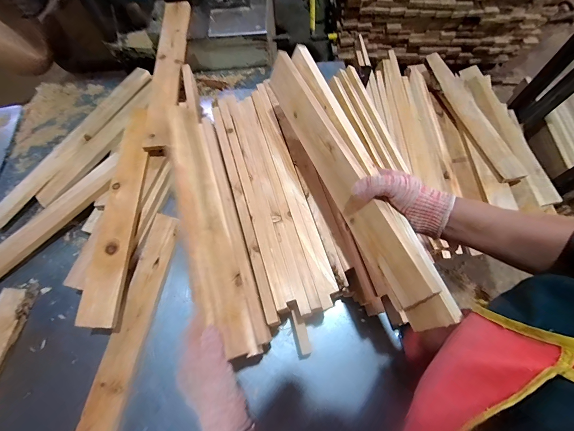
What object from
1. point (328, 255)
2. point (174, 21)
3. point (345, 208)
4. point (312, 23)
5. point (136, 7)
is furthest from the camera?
point (312, 23)

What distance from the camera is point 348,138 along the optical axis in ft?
1.43

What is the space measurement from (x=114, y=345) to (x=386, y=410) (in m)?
0.55

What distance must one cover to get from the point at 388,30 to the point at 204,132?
4.991ft

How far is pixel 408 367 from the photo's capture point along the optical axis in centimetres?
55.8

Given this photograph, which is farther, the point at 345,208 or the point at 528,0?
the point at 528,0

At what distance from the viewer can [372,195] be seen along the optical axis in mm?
381

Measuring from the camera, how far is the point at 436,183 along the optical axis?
0.73 metres

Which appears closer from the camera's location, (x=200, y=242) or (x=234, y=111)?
(x=200, y=242)

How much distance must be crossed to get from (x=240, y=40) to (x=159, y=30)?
0.24 metres

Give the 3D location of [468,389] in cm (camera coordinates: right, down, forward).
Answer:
(16.2, 15.6, 24.7)

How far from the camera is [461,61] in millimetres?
1742

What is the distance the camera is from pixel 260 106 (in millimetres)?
657

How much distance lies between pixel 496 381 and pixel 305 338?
0.33m

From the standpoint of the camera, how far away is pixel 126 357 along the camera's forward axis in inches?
21.32

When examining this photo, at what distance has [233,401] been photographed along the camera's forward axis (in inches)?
13.73

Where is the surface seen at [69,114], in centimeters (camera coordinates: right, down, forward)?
(-68.8, -32.0, 87.4)

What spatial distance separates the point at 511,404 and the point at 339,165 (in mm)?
325

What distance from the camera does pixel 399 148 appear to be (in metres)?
0.76

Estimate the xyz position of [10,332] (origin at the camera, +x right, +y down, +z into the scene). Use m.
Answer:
(-0.580, 0.245, 0.580)

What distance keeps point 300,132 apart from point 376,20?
1.49 metres

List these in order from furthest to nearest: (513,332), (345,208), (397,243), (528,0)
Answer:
(528,0)
(345,208)
(397,243)
(513,332)

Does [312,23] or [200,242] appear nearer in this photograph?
[200,242]
